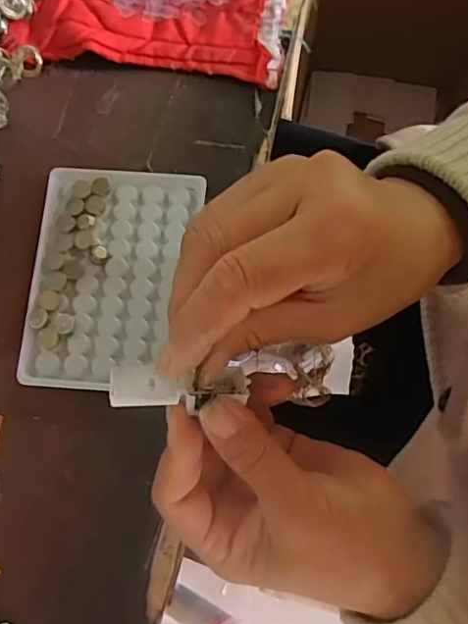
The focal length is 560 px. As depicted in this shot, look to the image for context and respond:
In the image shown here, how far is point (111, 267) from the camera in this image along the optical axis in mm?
319

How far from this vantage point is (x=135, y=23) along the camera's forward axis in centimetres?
35.4

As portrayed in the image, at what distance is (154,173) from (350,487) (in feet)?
0.679

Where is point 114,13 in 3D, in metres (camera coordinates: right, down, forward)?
(-0.077, -0.191, 0.356)

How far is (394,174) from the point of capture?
0.259 metres

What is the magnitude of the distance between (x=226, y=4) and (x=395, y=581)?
1.120 ft

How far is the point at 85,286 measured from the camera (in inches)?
12.45

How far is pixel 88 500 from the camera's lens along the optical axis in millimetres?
295

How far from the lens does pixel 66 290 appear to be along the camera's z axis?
31.4 centimetres

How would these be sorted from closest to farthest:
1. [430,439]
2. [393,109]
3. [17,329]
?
[17,329] → [430,439] → [393,109]

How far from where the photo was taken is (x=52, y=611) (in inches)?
10.96

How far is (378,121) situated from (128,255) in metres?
0.889

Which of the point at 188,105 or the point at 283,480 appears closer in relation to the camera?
the point at 283,480

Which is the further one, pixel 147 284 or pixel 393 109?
pixel 393 109

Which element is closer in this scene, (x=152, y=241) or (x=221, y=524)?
(x=221, y=524)

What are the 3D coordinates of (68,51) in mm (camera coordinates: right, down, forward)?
(-104, -163, 348)

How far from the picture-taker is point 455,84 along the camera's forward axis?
3.603ft

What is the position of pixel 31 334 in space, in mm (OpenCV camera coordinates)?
(-113, 12, 308)

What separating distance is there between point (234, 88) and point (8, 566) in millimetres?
303

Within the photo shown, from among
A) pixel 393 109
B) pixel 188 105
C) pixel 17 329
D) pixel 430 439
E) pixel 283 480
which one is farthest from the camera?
pixel 393 109

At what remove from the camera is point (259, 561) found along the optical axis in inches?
9.04

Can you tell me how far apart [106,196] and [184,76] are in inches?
3.77

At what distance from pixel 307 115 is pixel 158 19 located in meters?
0.771
